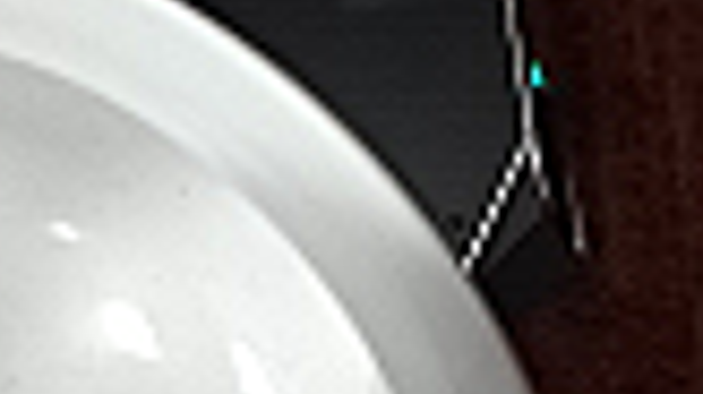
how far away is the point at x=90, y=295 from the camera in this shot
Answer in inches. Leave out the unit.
6.7
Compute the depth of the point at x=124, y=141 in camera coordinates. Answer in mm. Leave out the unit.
158
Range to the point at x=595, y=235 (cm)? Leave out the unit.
69.5
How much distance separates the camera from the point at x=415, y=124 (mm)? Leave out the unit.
454
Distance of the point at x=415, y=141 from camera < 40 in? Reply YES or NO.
YES.
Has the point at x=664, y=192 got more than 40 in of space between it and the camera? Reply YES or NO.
NO.
